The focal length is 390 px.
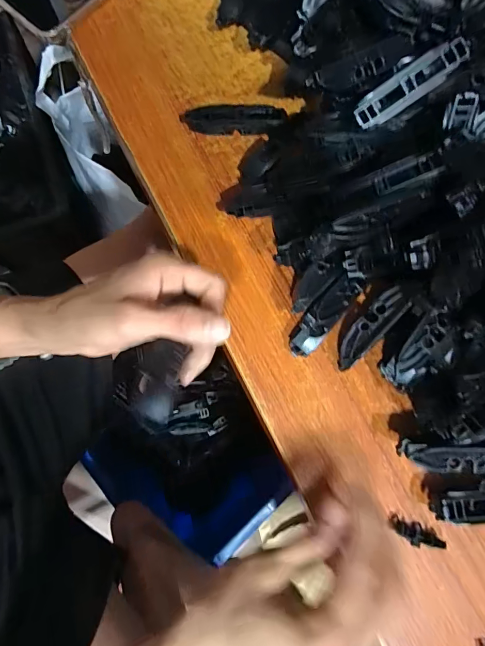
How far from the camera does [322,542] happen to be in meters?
0.225

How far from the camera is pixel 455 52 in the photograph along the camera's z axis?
0.247m

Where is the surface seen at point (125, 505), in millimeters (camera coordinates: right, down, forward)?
(-156, 236, 525)

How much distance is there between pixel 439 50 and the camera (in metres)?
0.246

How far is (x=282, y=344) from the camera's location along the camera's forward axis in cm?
29.8

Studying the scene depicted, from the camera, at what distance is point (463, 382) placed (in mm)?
240

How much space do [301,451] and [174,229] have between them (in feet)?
0.617

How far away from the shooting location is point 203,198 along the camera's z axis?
0.308 metres

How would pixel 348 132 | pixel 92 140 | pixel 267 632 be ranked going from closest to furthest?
pixel 267 632 < pixel 348 132 < pixel 92 140

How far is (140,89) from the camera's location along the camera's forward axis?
1.011ft

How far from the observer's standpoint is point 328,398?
29.6cm

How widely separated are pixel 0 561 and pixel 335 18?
0.472 m

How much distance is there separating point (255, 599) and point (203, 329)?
0.443 feet

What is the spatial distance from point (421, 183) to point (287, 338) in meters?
0.134

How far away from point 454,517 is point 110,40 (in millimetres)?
450

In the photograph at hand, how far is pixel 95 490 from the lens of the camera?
2.704 feet

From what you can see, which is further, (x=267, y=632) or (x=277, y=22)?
(x=277, y=22)

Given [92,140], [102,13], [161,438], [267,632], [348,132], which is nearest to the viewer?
[267,632]

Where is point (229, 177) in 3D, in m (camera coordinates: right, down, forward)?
(-0.012, -0.121, 0.314)

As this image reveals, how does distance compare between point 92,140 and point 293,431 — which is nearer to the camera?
point 293,431

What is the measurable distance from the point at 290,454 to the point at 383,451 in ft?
0.213

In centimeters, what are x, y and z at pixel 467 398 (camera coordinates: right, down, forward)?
(12.5, 4.1, 24.3)

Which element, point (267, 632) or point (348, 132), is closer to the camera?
point (267, 632)
